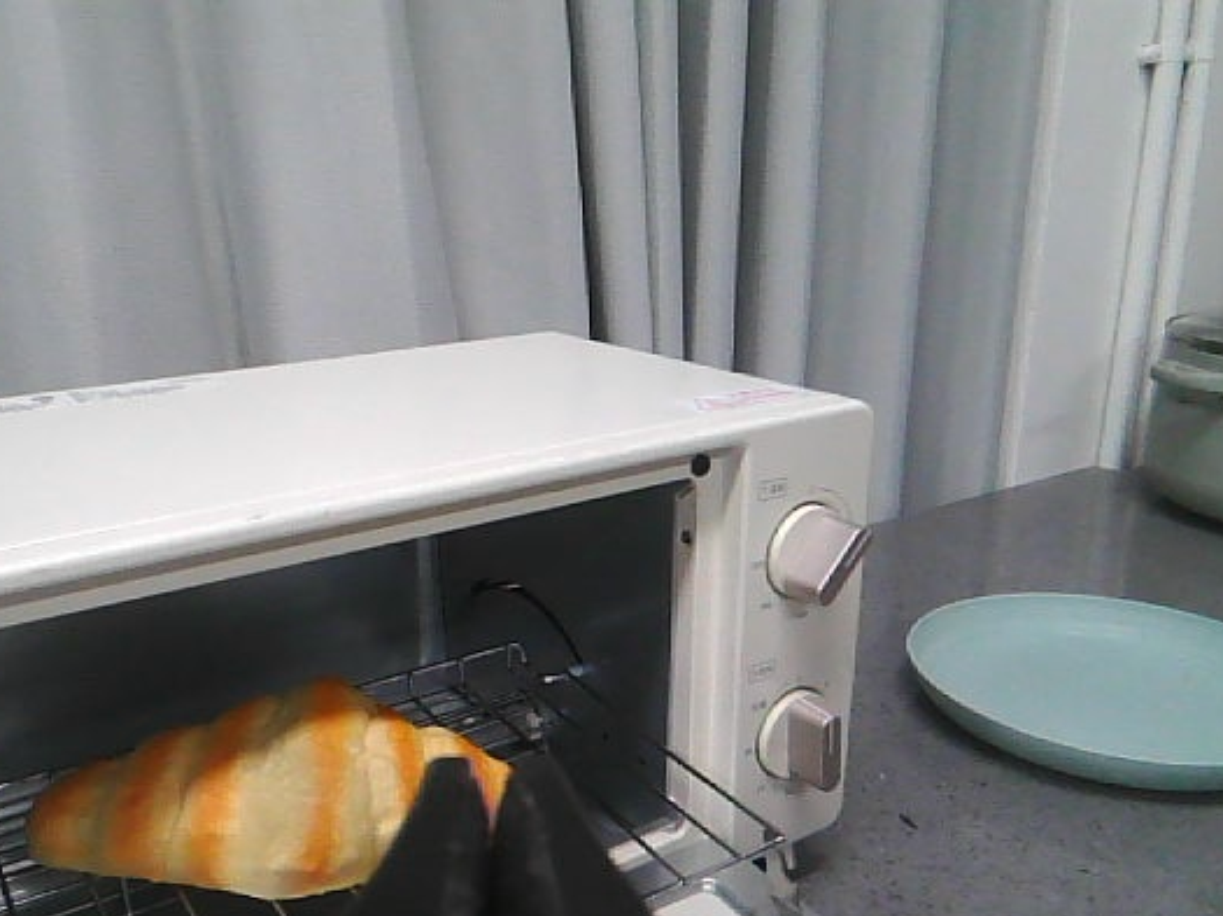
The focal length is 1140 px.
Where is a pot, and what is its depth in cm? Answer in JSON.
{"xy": [1193, 420], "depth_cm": 82.4}
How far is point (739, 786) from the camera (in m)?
0.423
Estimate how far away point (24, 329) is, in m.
0.590
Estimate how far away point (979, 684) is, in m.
0.612
